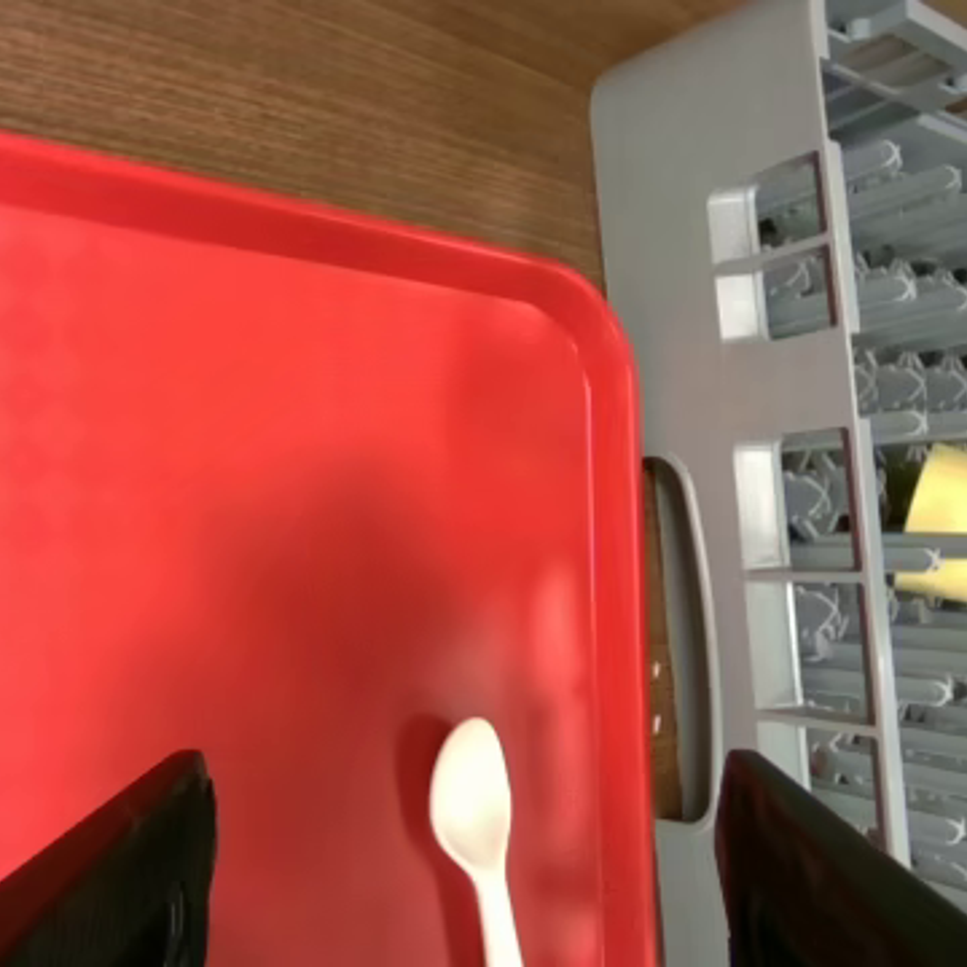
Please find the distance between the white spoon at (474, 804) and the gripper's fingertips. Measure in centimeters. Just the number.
21
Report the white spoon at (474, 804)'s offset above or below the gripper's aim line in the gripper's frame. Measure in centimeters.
down by 15
